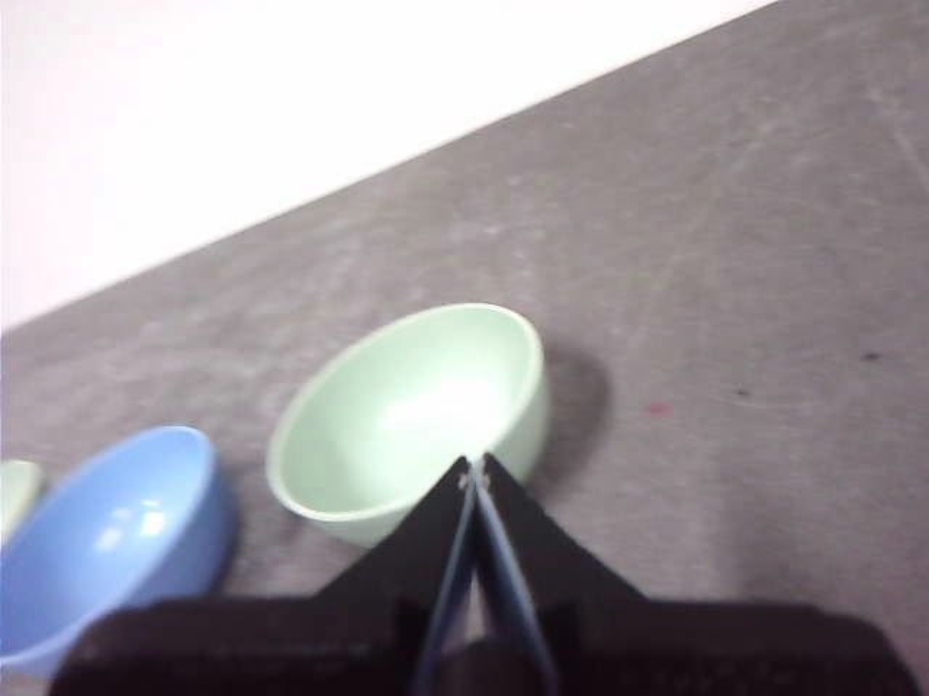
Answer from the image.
- the blue bowl at (109, 538) z-depth: 384 millimeters
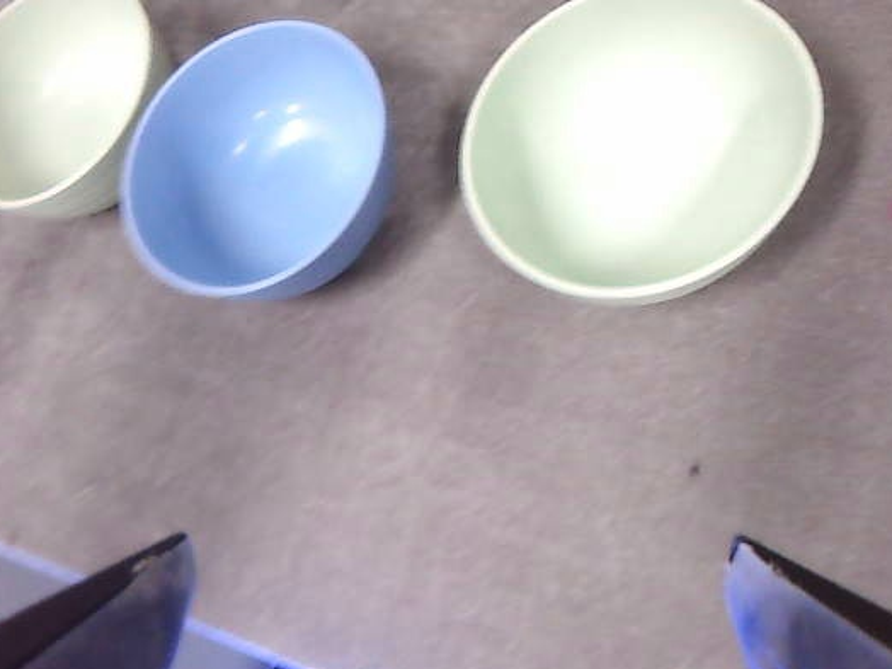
- the blue bowl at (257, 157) z-depth: 411 millimeters
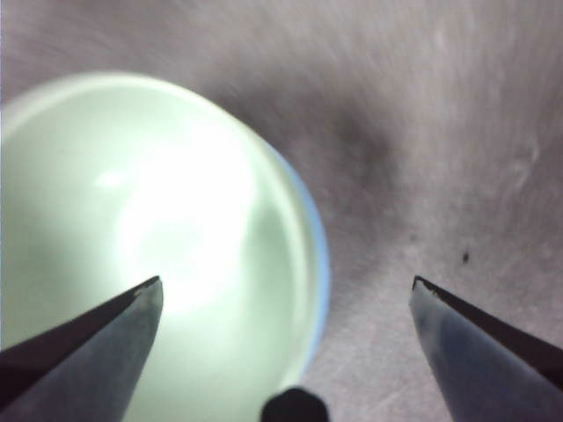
- the green bowl at (159, 212) z-depth: 206 millimeters
